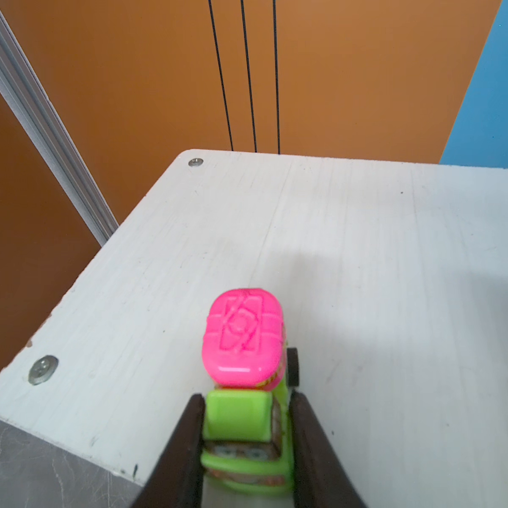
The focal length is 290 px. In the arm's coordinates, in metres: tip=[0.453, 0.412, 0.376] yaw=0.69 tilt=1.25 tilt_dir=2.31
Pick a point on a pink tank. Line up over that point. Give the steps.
Pink tank: at (243, 343)
Spot straight below the gripper: (244, 408)
Gap right in the picture ≈ 0.004 m
Gap up in the picture ≈ 0.007 m
Picture right, in the arm's axes = (cos(yaw), sin(yaw)) = (cos(0.69), sin(0.69)) = (0.771, 0.637)
Picture up, in the arm's axes = (-sin(yaw), cos(yaw)) = (-0.637, 0.771)
Move = gap right × picture right + gap up × picture up = 0.004 × (0.771, 0.637) + 0.007 × (-0.637, 0.771) = (-0.001, 0.008) m
Goal = tip + move = (0.453, 0.412) + (-0.001, 0.008) = (0.452, 0.420) m
Distance to move = √((-0.001)² + 0.008²) = 0.008 m
Lined up to begin with (within 0.02 m)? 0.008 < 0.02, so yes
